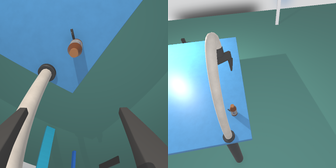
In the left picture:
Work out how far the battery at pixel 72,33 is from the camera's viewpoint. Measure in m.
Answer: 0.45 metres.
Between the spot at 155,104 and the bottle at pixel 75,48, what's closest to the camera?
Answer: The bottle at pixel 75,48.
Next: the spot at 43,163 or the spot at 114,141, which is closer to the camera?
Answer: The spot at 43,163.
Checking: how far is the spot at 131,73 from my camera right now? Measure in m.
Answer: 1.30 metres.
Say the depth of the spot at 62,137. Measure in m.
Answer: 2.03 metres.
